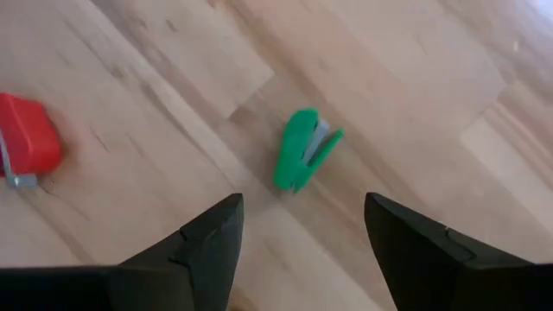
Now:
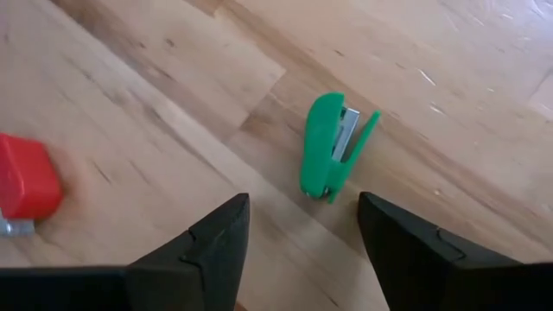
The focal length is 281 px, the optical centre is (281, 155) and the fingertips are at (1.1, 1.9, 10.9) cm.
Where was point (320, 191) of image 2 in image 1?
[288, 185]
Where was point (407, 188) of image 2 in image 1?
[354, 189]
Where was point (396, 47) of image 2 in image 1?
[370, 72]
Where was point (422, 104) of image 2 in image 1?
[384, 123]
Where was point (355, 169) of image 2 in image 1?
[318, 169]
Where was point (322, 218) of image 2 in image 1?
[286, 203]
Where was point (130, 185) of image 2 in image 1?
[127, 155]
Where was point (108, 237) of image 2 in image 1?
[104, 195]
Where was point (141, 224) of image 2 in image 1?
[135, 191]
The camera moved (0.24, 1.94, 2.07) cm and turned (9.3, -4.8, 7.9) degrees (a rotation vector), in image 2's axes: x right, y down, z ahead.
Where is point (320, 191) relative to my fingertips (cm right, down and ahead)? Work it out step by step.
Match in image 1: (288, 185)
Lens distortion: small
Without the rotation = (288, 185) rotated by (-9.3, 4.8, -7.9) degrees = (320, 230)
Shift in y = 230 - 191 = 39 px
Pixels from centre = 230 - 155 = 75 px
Depth = (focal length · move down - pixels from centre · move ahead) / shift = (281 · 1.94 - 75 · 2.07) / 39 = (545.14 - 155.25) / 39 = 389.89 / 39 = 10.0 cm
Right of the camera = (x - centre x) · depth / focal length = (320 - 281) · 10.0 / 281 = 1.4 cm
Down from the camera = (y - centre y) · depth / focal length = (191 - 155) · 10.0 / 281 = 1.3 cm
Offset = (right, down, depth) - fingertips = (1.4, 1.3, 10.0) - (1.1, 1.9, 10.9) = (0.3, -0.6, -0.9) cm
Is that point where the fingertips would close? yes
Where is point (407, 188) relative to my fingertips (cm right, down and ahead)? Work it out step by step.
Match in image 1: (354, 189)
Lens distortion: small
Without the rotation = (354, 189) rotated by (-9.3, 4.8, -7.9) degrees = (390, 225)
Shift in y = 225 - 188 = 37 px
Pixels from centre = 225 - 155 = 70 px
Depth = (focal length · move down - pixels from centre · move ahead) / shift = (281 · 1.94 - 70 · 2.07) / 37 = (545.14 - 144.9) / 37 = 400.24 / 37 = 10.8 cm
Right of the camera = (x - centre x) · depth / focal length = (407 - 281) · 10.8 / 281 = 4.8 cm
Down from the camera = (y - centre y) · depth / focal length = (188 - 155) · 10.8 / 281 = 1.3 cm
Offset = (right, down, depth) - fingertips = (4.8, 1.3, 10.8) - (1.1, 1.9, 10.9) = (3.7, -0.6, -0.1) cm
Is that point where the fingertips would close? maybe
